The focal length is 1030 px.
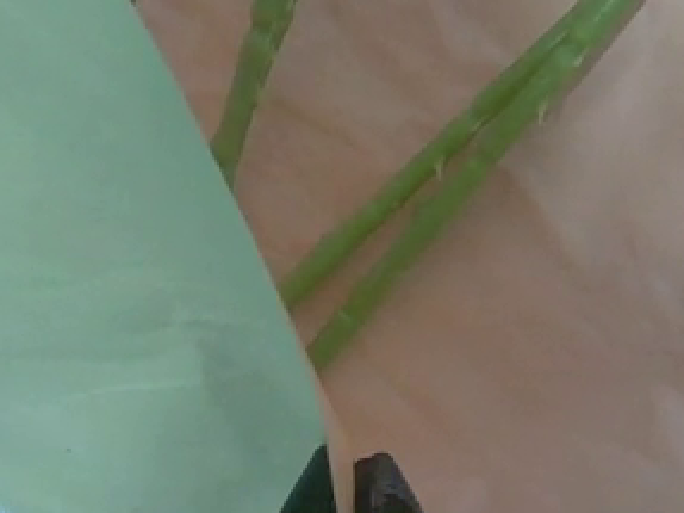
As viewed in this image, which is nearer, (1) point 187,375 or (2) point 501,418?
(2) point 501,418

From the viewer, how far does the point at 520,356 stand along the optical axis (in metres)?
0.181

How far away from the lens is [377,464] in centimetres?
13.7

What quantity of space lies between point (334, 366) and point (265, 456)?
0.076 ft

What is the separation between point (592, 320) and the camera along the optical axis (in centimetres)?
17.6

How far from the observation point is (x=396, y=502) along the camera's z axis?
0.384 feet

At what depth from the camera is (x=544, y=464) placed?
179mm

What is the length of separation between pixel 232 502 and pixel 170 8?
98mm

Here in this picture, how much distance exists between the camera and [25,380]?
21.5cm

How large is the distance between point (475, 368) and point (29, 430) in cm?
9.7

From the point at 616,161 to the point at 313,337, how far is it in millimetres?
64

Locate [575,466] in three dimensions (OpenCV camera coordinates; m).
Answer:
(0.041, 0.037, 0.177)

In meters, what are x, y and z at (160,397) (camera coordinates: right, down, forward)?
(-0.036, 0.028, 0.205)

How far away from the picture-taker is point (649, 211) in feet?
0.568

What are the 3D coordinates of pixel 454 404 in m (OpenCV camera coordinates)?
(0.020, 0.027, 0.185)

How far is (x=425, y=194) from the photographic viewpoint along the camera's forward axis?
0.188 meters

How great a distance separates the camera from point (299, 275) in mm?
197

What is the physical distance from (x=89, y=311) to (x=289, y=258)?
0.044 m

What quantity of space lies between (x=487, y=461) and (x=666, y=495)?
3.1cm
